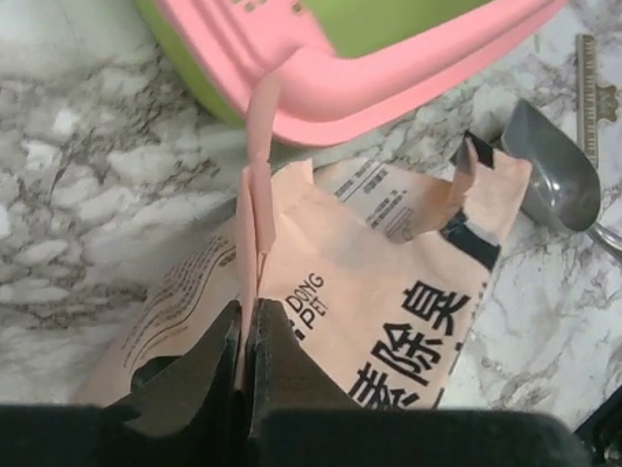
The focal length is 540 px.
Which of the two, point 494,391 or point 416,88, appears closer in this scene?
point 416,88

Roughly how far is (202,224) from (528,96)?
1.206 ft

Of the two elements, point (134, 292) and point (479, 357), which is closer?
point (134, 292)

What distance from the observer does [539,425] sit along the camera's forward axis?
0.110 feet

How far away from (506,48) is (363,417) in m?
0.394

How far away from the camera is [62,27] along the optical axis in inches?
11.38

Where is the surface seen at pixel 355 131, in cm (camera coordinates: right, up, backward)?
(2.4, 5.6, -29.8)

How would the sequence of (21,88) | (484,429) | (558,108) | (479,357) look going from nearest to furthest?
(484,429) → (21,88) → (479,357) → (558,108)

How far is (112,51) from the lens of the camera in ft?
0.998

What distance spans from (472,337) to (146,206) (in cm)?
30.3

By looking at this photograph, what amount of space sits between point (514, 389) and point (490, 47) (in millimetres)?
306

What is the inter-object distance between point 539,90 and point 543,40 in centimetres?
5.4

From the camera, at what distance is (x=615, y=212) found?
0.617m

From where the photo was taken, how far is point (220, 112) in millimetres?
319

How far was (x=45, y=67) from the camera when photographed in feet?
0.929

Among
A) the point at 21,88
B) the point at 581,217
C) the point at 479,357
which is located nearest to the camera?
the point at 21,88

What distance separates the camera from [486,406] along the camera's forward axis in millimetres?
474

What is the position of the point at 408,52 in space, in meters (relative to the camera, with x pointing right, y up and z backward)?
(0.051, 0.095, -0.286)

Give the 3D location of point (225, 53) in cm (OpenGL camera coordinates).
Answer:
(-4.0, 8.4, -25.2)

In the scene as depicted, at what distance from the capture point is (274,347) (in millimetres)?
103

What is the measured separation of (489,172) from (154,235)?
191mm

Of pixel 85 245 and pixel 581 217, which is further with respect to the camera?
pixel 581 217

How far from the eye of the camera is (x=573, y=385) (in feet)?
1.810
